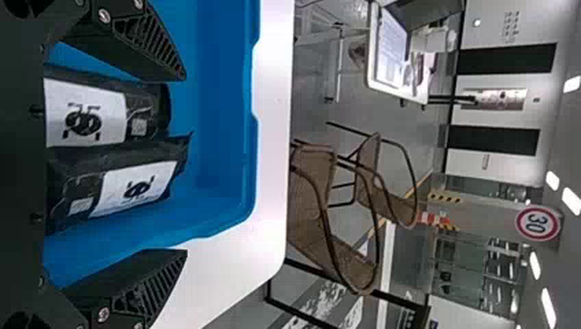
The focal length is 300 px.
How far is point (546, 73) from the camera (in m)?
6.80
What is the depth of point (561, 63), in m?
6.64
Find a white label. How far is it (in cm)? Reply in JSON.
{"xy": [136, 184], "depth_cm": 24.8}
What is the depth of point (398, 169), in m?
4.72
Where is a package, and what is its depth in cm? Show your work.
Position in the image: (106, 110)
Edges: (107, 77), (107, 143)
Span in pixels = 143 - 77 = 66 px
Real span: about 5.4 cm
Distance = focal length * real span / span in pixels = 300 * 5.4 / 66 = 24.5 cm
